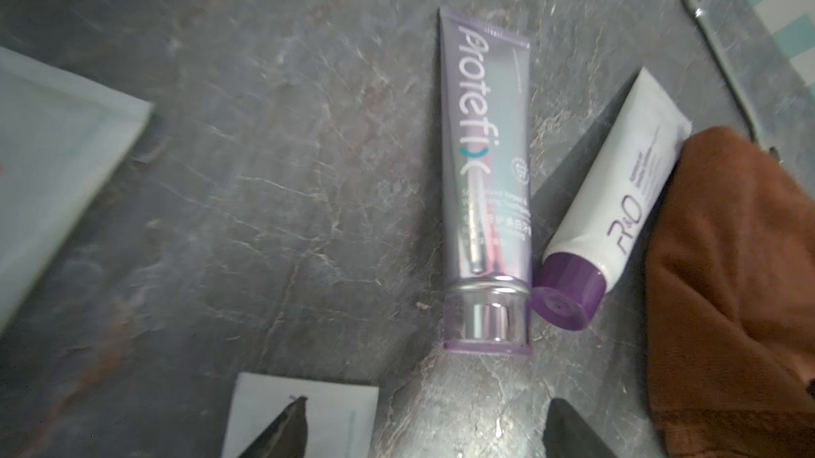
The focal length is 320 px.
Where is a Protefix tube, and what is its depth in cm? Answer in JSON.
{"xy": [487, 164], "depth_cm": 13.0}
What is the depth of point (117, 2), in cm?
12.0
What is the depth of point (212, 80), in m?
0.125
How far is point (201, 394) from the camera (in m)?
0.108
